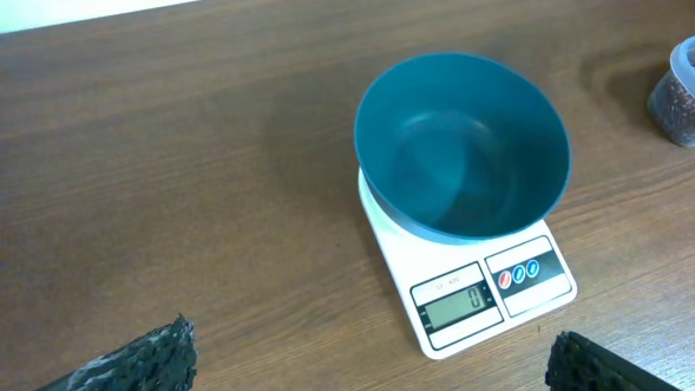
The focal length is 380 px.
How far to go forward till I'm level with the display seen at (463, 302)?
189 mm

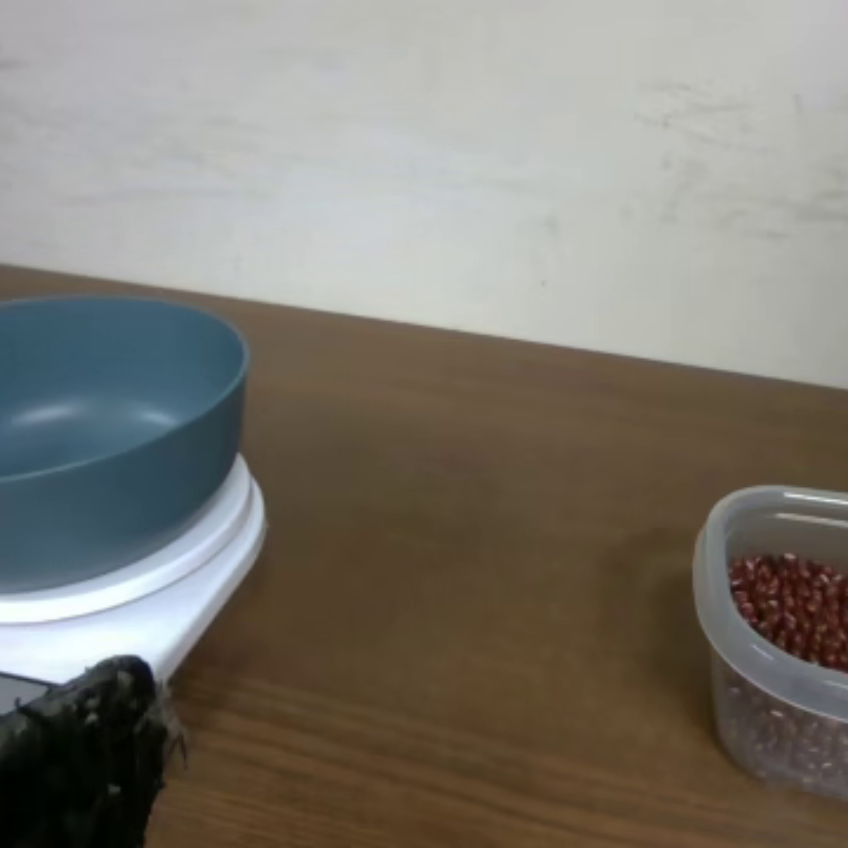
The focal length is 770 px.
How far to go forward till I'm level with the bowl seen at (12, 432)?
262 mm

